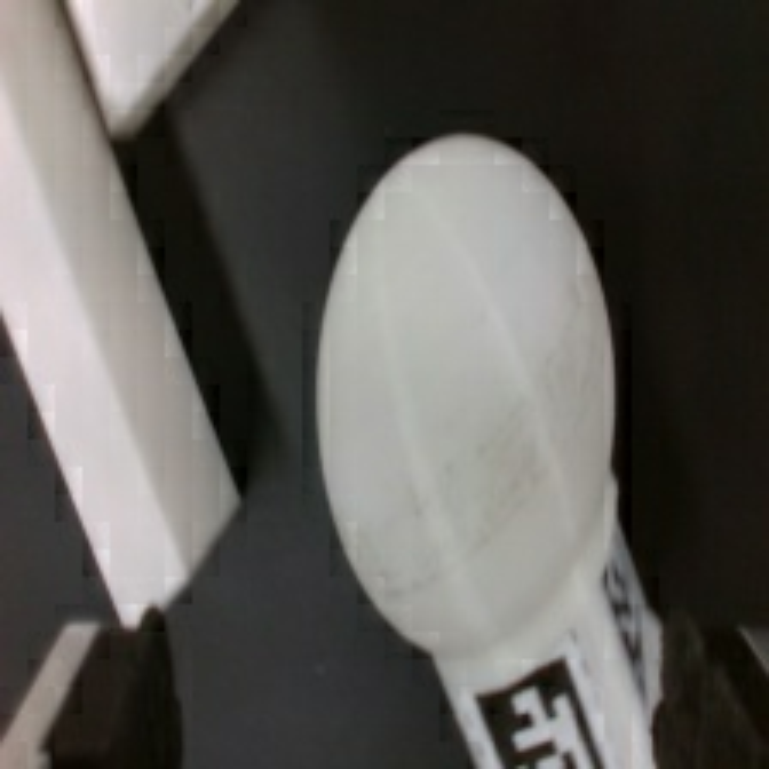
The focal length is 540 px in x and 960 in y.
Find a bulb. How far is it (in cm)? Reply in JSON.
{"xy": [465, 379], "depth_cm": 8.6}
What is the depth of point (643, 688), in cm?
10.9
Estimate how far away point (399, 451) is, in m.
0.09
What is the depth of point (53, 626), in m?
0.18
